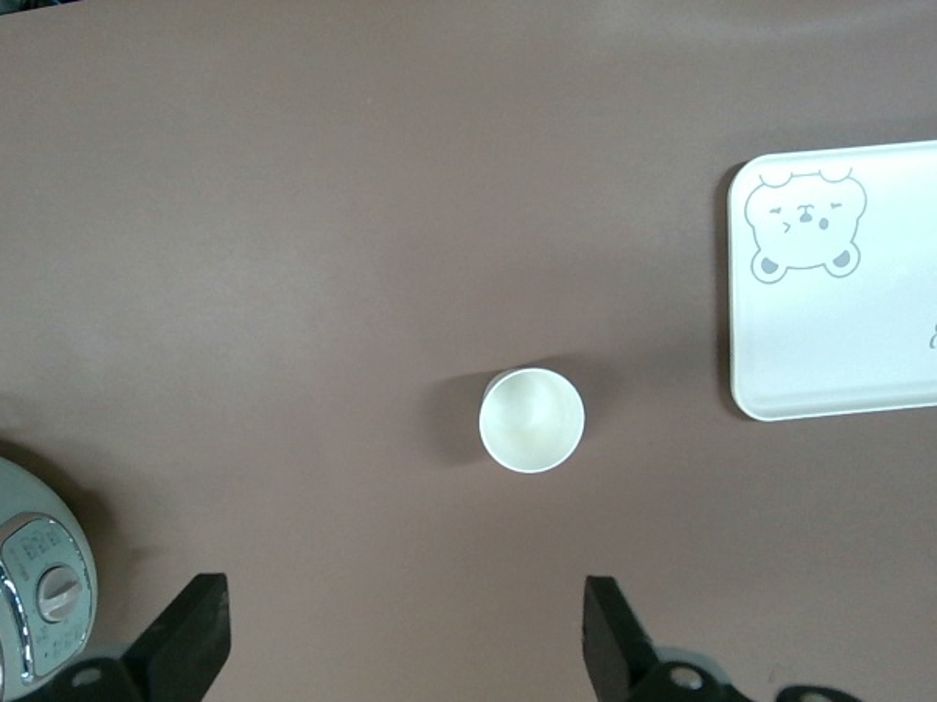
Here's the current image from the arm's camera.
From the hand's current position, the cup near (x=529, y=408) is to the right.
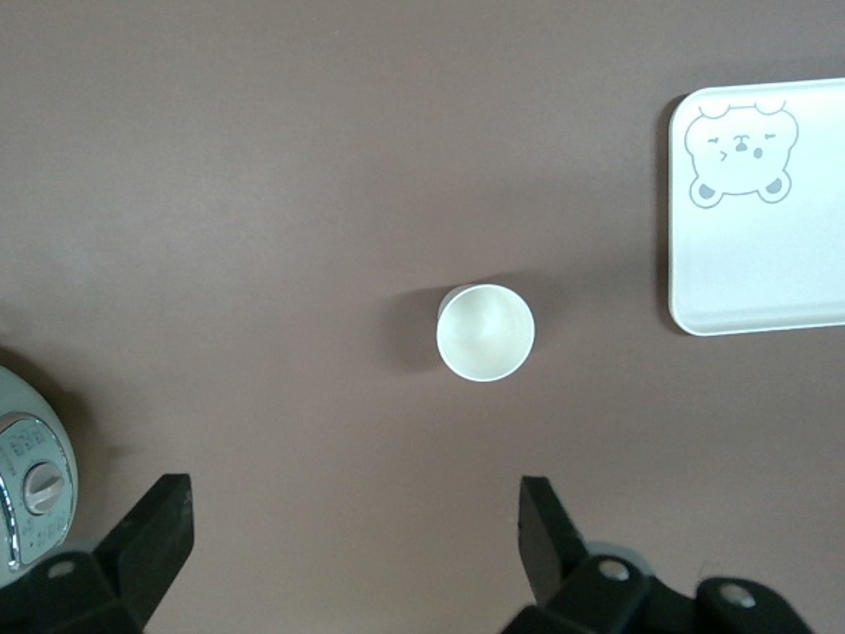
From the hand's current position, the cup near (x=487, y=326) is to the right.
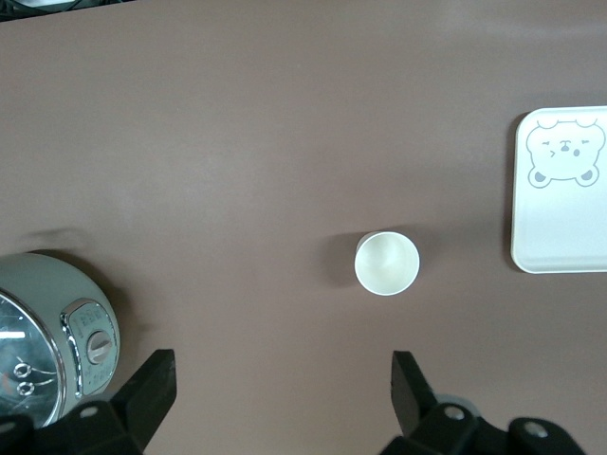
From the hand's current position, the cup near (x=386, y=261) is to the right.
